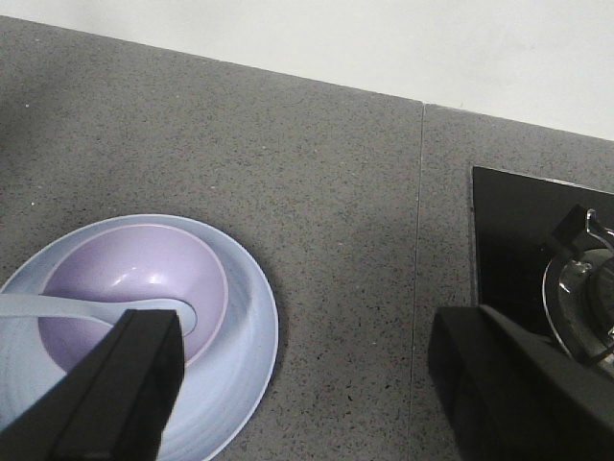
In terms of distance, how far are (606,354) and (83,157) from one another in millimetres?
526

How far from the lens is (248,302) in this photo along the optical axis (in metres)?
0.40

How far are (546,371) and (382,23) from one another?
538mm

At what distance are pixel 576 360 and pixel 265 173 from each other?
0.34 m

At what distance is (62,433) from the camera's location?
0.229ft

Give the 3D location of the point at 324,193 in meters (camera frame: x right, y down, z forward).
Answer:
(0.021, -0.024, 0.511)

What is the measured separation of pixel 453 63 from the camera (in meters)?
0.58

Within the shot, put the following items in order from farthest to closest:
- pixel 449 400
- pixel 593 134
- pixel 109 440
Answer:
pixel 593 134
pixel 449 400
pixel 109 440

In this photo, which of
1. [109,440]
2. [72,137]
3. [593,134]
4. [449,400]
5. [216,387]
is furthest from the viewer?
[593,134]

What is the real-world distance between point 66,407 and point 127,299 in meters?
0.34

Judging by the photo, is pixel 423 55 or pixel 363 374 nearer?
pixel 363 374

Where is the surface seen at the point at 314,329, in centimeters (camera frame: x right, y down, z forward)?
(0.7, 10.0, 41.3)

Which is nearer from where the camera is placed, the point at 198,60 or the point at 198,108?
the point at 198,108

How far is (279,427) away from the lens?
36.1cm

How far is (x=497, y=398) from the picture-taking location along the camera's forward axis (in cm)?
8.2

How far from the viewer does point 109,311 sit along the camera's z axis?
0.36 m

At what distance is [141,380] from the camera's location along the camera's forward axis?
8.3 centimetres

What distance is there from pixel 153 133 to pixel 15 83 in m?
0.18

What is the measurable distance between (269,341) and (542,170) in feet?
1.31

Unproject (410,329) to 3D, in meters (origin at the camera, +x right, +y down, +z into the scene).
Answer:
(0.093, 0.102, 0.423)

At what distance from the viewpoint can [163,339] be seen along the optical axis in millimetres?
95

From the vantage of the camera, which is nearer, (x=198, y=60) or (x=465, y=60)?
(x=465, y=60)

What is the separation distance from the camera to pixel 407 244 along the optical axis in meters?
0.48
